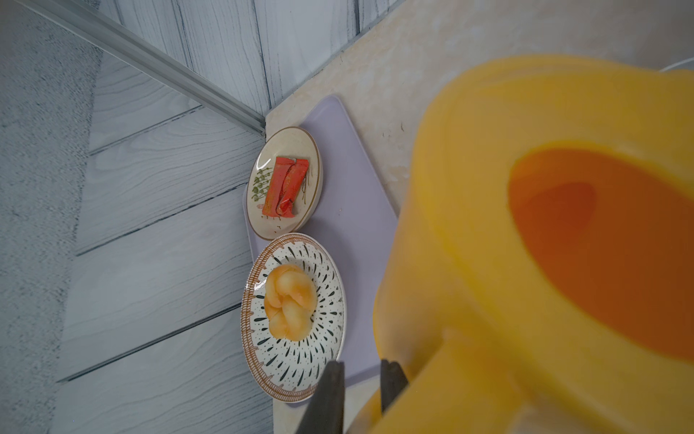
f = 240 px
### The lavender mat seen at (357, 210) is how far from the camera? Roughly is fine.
32 cm

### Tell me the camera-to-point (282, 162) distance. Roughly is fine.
41 cm

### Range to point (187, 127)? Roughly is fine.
43 cm

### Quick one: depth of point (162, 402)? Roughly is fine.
34 cm

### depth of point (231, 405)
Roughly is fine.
39 cm

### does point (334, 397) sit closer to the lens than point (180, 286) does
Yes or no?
Yes

